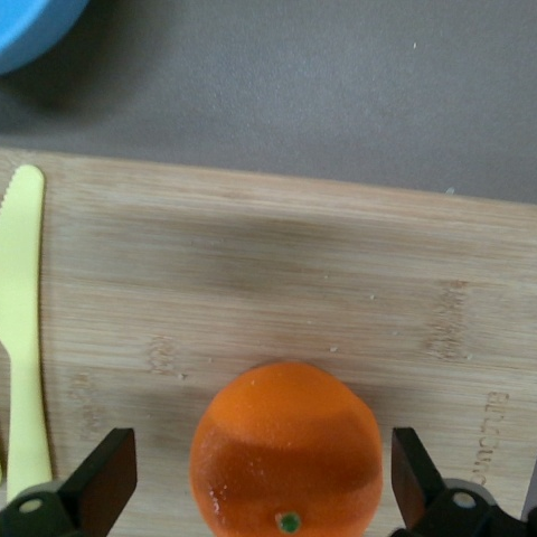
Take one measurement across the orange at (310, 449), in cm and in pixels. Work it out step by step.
Physical size: about 6.9 cm
Edges: (191, 449), (380, 449)
Size in the image = 380 - 191 = 189 px
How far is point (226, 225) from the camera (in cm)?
17.9
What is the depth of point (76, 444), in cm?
20.0
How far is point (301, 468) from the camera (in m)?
0.144
